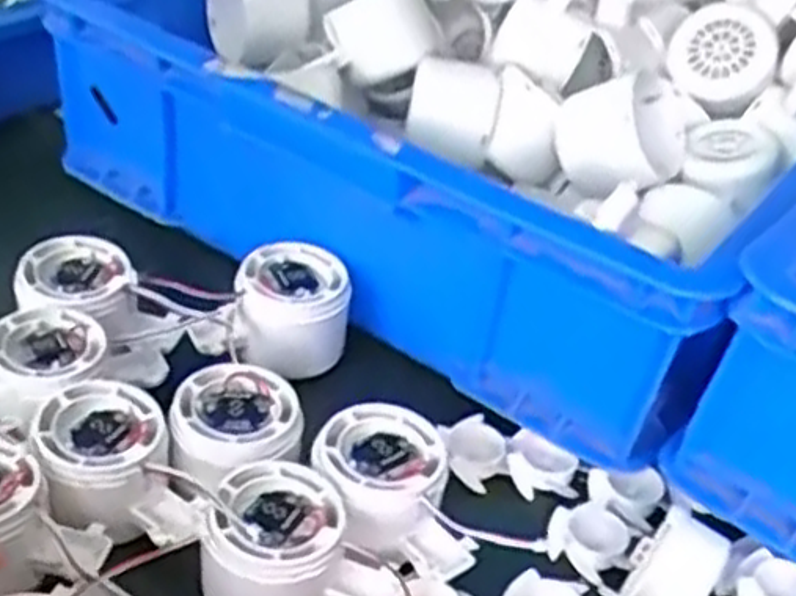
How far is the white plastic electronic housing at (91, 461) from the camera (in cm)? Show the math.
Edges: (115, 381), (115, 544)
Physical span ≈ 7.1 cm
Span in pixels = 544 - 381 = 163 px
Focal length ≈ 1040 px
Depth = focal length * physical span / span in pixels = 1040 * 7.1 / 163 = 45.3 cm
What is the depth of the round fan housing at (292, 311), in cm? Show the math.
Edges: (292, 241), (292, 380)
Physical span ≈ 7.4 cm
Span in pixels = 380 - 241 = 139 px
Depth = focal length * physical span / span in pixels = 1040 * 7.4 / 139 = 55.4 cm
